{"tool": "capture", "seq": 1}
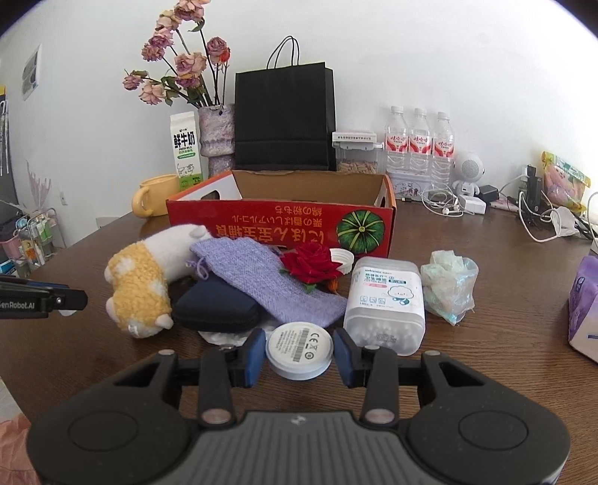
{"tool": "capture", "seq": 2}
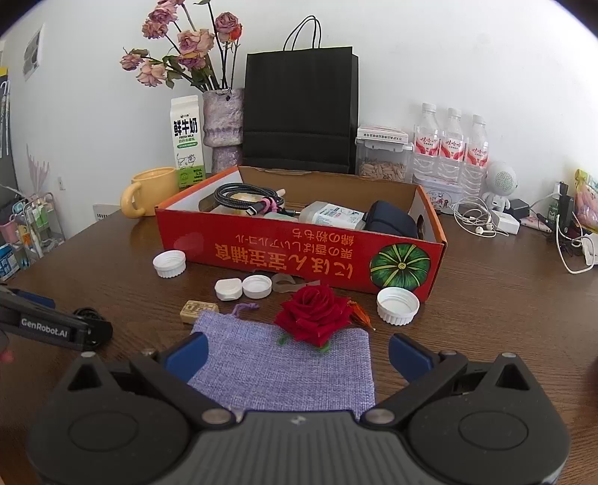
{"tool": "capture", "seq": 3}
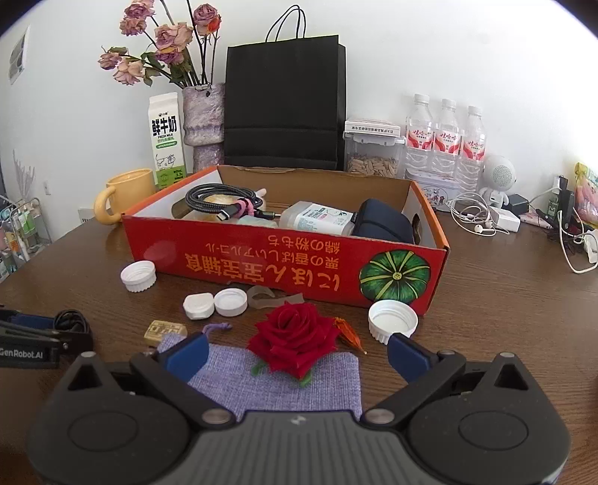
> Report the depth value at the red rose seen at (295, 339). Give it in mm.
171
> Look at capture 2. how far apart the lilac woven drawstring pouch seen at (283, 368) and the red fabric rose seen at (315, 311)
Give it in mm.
49
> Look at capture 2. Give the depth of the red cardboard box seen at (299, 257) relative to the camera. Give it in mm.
281
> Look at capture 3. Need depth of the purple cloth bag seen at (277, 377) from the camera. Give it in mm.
178
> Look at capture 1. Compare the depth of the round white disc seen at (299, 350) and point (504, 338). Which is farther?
point (504, 338)
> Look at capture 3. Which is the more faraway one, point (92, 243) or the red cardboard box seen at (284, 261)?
point (92, 243)
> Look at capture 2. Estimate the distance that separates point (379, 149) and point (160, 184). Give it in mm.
420
